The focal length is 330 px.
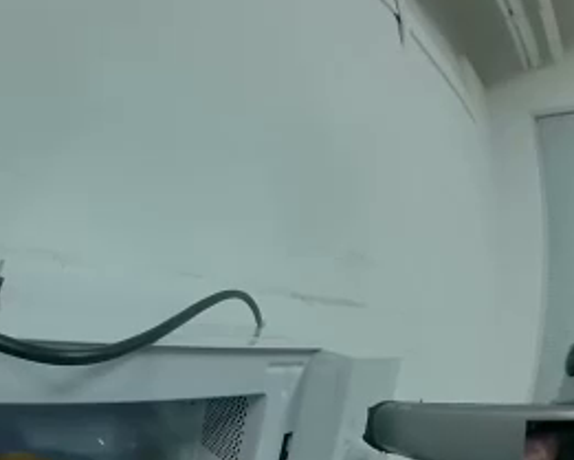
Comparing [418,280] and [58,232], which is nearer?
[58,232]

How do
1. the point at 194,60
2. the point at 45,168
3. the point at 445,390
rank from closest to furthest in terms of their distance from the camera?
the point at 45,168
the point at 194,60
the point at 445,390

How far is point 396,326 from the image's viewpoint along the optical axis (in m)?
1.025

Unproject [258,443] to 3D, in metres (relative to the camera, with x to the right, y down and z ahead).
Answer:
(-0.011, 0.144, 0.200)

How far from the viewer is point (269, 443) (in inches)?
8.07

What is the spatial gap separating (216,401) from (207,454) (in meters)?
0.048

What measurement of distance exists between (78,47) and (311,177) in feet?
1.727

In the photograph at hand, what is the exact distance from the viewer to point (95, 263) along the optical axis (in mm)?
408

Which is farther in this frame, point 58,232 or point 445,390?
point 445,390

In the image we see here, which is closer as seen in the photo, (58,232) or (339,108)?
(58,232)

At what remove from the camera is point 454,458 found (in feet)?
0.412

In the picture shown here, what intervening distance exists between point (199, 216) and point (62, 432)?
40.0 centimetres

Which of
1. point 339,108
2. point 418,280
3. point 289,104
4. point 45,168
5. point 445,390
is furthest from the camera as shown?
point 445,390

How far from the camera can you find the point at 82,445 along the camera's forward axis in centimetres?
32.4

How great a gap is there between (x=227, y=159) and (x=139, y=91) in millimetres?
194

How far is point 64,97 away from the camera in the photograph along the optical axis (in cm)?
41.1

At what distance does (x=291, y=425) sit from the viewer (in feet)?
0.720

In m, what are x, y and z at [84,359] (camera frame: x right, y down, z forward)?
(-0.079, 0.051, 0.109)

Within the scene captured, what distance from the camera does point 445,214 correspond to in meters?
1.422

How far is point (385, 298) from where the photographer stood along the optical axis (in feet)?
3.222

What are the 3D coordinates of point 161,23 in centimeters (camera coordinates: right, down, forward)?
(-19.6, -38.9, 55.7)

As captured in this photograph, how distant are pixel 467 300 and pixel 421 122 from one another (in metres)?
0.825

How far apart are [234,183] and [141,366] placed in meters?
0.498
